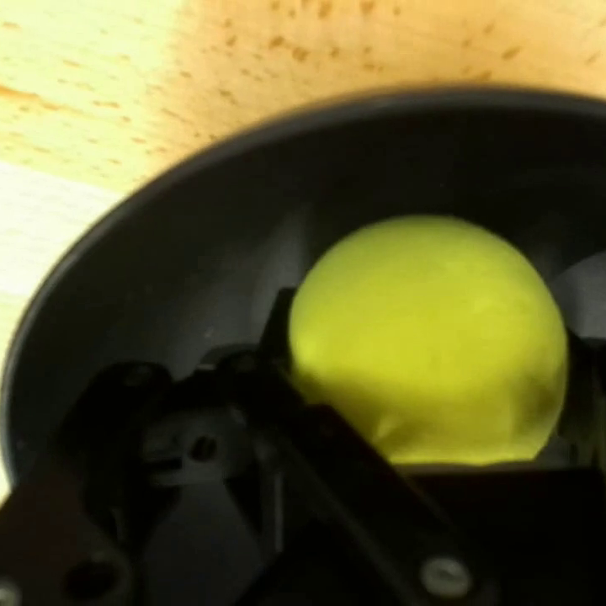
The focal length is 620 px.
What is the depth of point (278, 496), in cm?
10.2
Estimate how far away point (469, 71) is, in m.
0.132
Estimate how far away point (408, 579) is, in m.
0.067
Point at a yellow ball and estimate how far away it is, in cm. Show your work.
Location: (430, 337)
Edges: (289, 340), (566, 340)
Apparent size = 566 - 289 = 277 px
Actual size ≈ 5.7 cm
Distance = focal length · actual size / apparent size = 620 · 5.7 / 277 = 12.8 cm
